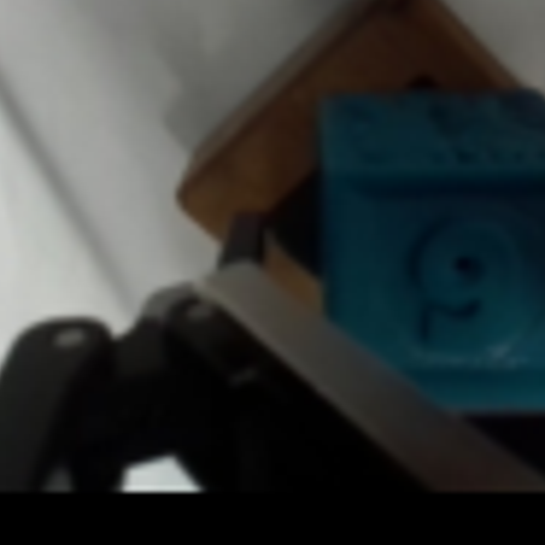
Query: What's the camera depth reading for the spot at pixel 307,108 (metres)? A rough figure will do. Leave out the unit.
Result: 0.18
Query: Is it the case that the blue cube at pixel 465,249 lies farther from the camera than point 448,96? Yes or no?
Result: No.
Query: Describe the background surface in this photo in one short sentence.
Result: The background is a plain, pale whitish-grey surface.
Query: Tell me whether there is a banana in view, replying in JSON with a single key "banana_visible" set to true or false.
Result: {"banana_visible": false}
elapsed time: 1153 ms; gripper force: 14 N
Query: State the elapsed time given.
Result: 1153 ms
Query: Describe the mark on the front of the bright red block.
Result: The block is blue rather than red, and its front has a curled, spiral-like mark resembling a 9.
